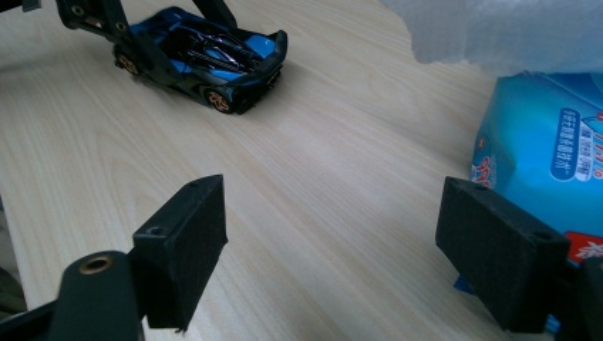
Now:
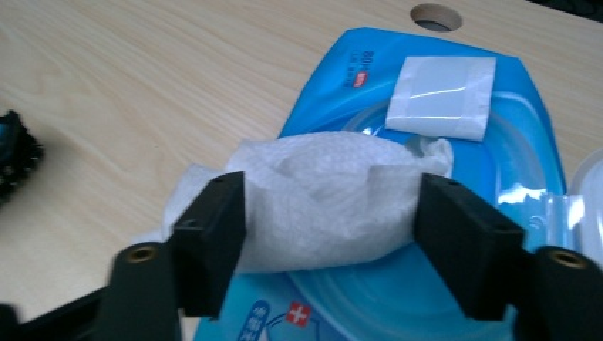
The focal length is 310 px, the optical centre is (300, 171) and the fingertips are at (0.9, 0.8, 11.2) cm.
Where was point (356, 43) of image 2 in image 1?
out of view
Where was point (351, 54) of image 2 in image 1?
out of view
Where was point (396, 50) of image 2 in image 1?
out of view
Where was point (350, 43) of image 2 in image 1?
out of view
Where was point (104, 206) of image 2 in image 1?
[337, 109]
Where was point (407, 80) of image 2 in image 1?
out of view
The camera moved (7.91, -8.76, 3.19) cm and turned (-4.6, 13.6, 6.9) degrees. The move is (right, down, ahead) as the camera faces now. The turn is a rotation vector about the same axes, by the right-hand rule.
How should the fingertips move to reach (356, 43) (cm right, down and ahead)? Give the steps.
Match in image 1: out of view, so can't triangulate
Depth ≈ 16.7 cm
Right of the camera = (x - centre x) × depth / focal length = (356 - 300) × 16.7 / 310 = 3.0 cm
Down from the camera = (y - centre y) × depth / focal length = (43 - 171) × 16.7 / 310 = -6.9 cm
From the fingertips = (right, down, depth) - fingertips = (3.0, -6.9, 16.7) - (0.9, 0.8, 11.2) = (2.1, -7.7, 5.5) cm
Is that point where the fingertips would close? no
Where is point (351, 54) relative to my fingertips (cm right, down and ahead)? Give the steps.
Match in image 1: out of view, so can't triangulate
Depth ≈ 16.3 cm
Right of the camera = (x - centre x) × depth / focal length = (351 - 300) × 16.3 / 310 = 2.7 cm
Down from the camera = (y - centre y) × depth / focal length = (54 - 171) × 16.3 / 310 = -6.2 cm
From the fingertips = (right, down, depth) - fingertips = (2.7, -6.2, 16.3) - (0.9, 0.8, 11.2) = (1.8, -7.0, 5.1) cm
Is that point where the fingertips would close? no
